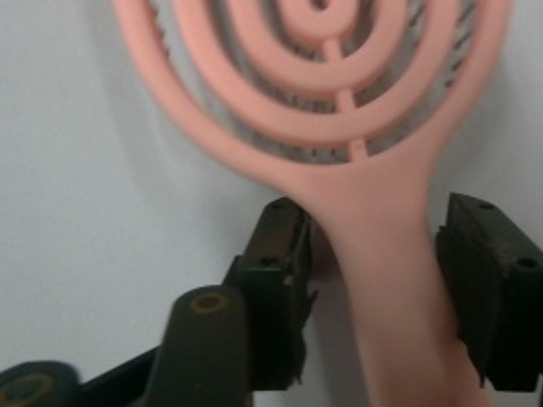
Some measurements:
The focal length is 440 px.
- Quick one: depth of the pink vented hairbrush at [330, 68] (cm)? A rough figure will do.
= 8
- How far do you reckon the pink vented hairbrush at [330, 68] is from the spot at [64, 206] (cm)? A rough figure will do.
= 8
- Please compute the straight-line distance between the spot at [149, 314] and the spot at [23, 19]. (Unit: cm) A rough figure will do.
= 8
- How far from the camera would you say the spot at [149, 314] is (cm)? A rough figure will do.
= 11
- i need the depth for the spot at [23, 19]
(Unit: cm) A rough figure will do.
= 12
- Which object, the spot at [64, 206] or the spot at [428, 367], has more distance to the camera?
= spot at [64, 206]
